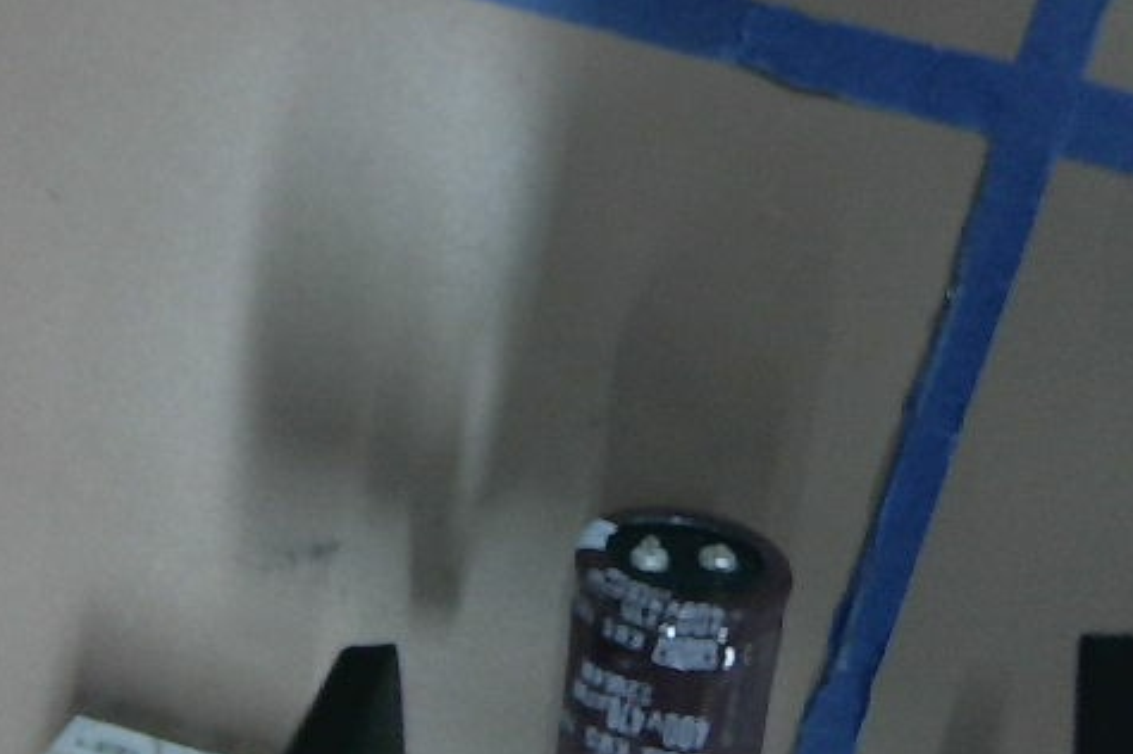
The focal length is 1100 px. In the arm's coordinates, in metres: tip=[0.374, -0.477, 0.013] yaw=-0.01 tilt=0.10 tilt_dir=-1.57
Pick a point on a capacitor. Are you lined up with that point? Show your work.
Capacitor: at (673, 681)
Going straight down, the gripper lands at: (728, 665)
Error right in the image ≈ -0.008 m
Error up in the image ≈ 0.009 m
Image right, in the arm's axes = (cos(yaw), sin(yaw)) = (cos(-0.01), sin(-0.01)) = (1.000, -0.010)
Image up, in the arm's axes = (-sin(yaw), cos(yaw)) = (0.010, 1.000)
Move = error right * image right + error up * image up = -0.008 * (1.000, -0.010) + 0.009 * (0.010, 1.000) = (-0.008, 0.009) m
Goal = tip + move = (0.374, -0.477) + (-0.008, 0.009) = (0.366, -0.468) m
Distance to move = sqrt((-0.008)^2 + 0.009^2) = 0.012 m
Lined up (within 0.02 m)? 0.012 < 0.02, so yes
